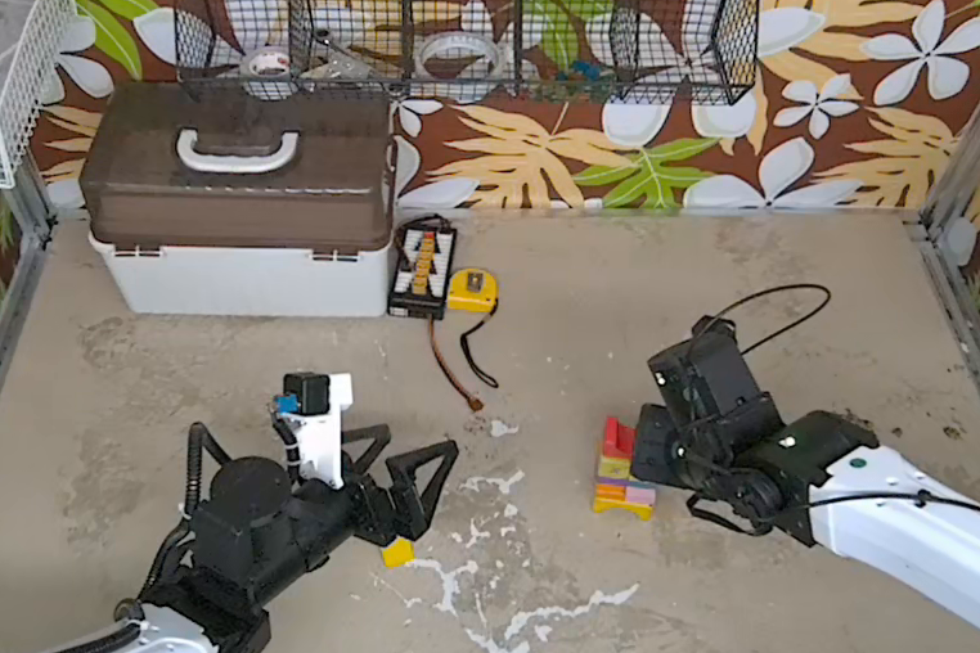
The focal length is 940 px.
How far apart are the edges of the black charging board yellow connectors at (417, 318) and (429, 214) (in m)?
0.152
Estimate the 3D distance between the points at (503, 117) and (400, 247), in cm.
20.2
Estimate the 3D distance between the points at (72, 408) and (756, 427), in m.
0.745
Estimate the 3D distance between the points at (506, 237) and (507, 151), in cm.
11.0
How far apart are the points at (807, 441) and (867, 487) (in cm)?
5.9
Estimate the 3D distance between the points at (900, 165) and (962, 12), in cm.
22.7
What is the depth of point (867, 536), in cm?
56.9
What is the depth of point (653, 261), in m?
1.185
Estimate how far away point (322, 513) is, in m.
0.733
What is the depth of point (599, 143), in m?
1.183
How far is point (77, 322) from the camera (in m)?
1.119
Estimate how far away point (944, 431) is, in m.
1.028
